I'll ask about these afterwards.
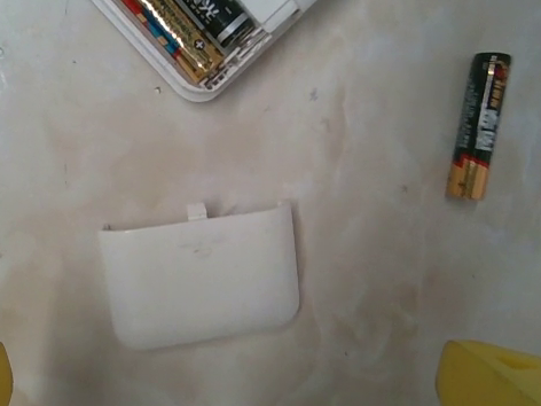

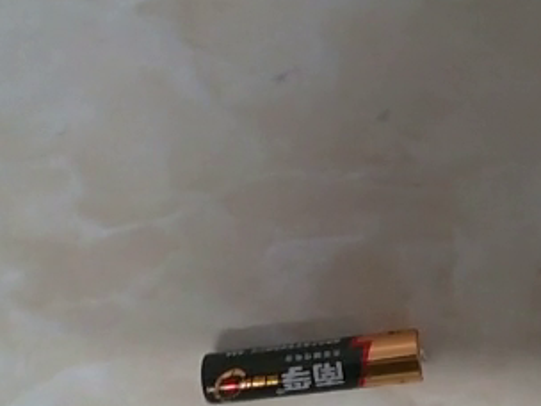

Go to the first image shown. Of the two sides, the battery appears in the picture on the right.
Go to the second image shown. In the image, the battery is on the right.
